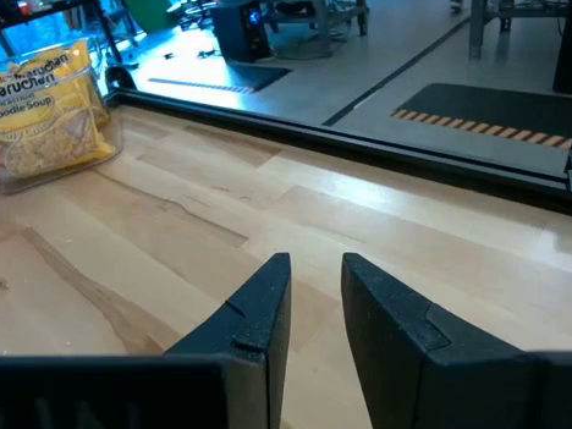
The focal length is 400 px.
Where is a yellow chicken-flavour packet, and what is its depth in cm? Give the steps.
Position in the image: (28, 116)
Endpoints: (24, 78), (48, 171)
Apparent span = √((48 − 24)² + (171 − 78)²) = 96 px
Physical span ≈ 10.8 cm
Depth = focal length × physical span ÷ apparent span = 400 × 10.8 ÷ 96 = 45.0 cm
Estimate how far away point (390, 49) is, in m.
3.14
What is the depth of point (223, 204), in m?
0.36
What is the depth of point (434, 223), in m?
0.28
